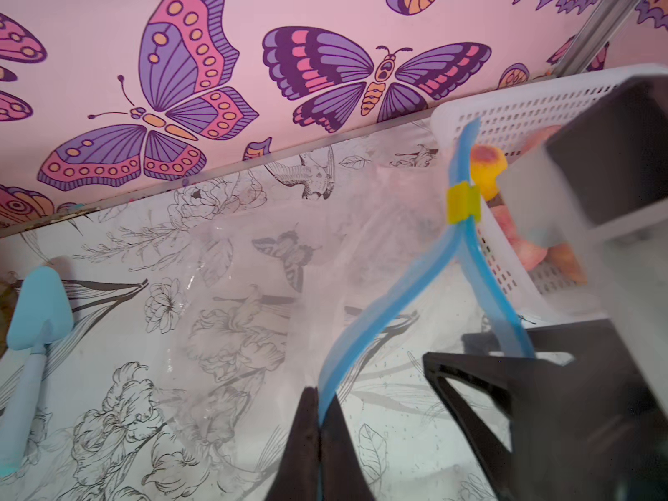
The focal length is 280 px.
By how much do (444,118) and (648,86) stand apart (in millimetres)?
287

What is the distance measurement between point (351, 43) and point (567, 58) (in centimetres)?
45.6

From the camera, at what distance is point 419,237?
38.8cm

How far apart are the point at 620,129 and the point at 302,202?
0.349 metres

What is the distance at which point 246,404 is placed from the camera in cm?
29.7

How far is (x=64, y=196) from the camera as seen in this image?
0.386m

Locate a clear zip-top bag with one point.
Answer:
[262, 277]

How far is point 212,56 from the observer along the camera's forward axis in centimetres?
31.8

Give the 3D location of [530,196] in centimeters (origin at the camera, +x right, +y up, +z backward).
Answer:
(6.7, 1.8, -10.0)

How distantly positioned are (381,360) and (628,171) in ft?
0.918

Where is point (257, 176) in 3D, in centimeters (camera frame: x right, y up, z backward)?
(-11.7, 10.5, -41.9)

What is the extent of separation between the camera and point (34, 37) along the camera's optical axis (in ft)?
0.811

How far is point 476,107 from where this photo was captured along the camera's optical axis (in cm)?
34.8

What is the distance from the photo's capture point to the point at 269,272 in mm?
358

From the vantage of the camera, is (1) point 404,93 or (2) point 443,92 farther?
(2) point 443,92

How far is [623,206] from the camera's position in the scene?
78 mm

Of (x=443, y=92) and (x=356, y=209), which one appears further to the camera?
(x=443, y=92)

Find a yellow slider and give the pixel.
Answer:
[461, 201]

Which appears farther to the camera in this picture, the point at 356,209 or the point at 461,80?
the point at 461,80
